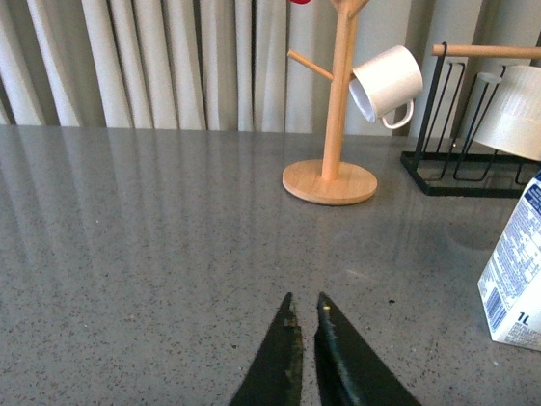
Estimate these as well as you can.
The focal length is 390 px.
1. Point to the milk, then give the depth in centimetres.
(x=534, y=260), 26.0 cm
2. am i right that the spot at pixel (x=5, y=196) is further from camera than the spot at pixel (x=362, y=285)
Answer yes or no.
Yes
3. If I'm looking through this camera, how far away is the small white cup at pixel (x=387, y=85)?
44.1 cm
